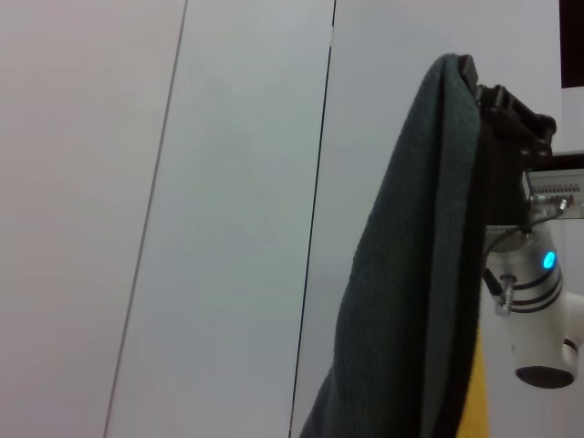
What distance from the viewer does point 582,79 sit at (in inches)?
119.08

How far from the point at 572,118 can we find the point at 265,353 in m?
0.895

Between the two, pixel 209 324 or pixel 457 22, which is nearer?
pixel 209 324

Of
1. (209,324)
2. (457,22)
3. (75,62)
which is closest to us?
(75,62)

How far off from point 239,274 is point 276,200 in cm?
13.7

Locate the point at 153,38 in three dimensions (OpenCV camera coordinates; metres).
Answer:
(-0.137, -0.190, 0.580)

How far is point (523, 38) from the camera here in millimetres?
885

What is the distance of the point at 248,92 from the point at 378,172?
267 mm

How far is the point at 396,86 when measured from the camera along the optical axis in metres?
0.935

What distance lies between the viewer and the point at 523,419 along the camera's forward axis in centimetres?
76.7

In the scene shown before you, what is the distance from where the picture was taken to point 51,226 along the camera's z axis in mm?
497

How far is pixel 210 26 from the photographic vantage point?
0.669 metres

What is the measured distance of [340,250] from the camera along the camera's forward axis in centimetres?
88.6

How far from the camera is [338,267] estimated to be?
34.63 inches

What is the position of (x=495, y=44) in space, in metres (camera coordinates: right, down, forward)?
(0.335, -0.284, 0.899)

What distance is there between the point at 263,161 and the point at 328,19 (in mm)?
357

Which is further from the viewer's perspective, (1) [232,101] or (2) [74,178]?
(1) [232,101]

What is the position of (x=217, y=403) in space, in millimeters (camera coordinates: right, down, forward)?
(-86, 231, 706)

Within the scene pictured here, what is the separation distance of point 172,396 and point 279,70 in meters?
0.480

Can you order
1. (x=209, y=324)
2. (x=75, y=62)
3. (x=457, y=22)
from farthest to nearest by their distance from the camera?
1. (x=457, y=22)
2. (x=209, y=324)
3. (x=75, y=62)

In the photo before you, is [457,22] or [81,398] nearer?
[81,398]

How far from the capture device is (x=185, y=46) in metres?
0.628

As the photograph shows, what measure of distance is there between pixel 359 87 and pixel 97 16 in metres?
0.536
